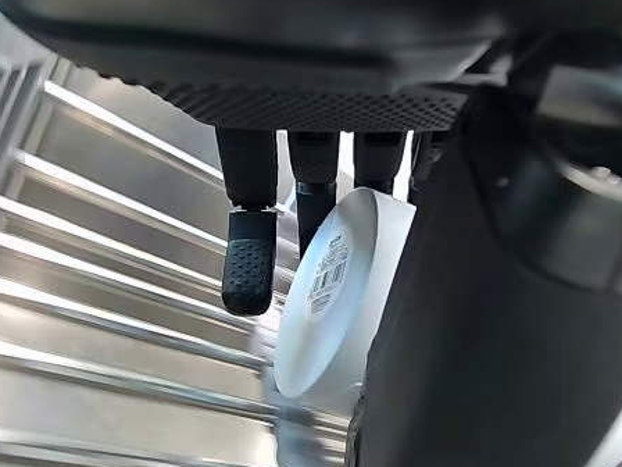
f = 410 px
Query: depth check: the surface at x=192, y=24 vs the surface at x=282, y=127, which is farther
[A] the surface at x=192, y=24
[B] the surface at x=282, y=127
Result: [B] the surface at x=282, y=127
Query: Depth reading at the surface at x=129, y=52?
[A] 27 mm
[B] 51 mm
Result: [B] 51 mm
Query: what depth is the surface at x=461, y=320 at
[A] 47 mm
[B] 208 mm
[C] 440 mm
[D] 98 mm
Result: [A] 47 mm
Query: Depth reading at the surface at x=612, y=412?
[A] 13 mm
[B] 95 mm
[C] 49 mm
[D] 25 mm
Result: [C] 49 mm
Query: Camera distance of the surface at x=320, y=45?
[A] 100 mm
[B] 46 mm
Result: [B] 46 mm
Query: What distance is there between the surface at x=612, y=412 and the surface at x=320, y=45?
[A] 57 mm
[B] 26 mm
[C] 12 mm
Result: [A] 57 mm
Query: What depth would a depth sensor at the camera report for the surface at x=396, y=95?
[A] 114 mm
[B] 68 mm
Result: [B] 68 mm
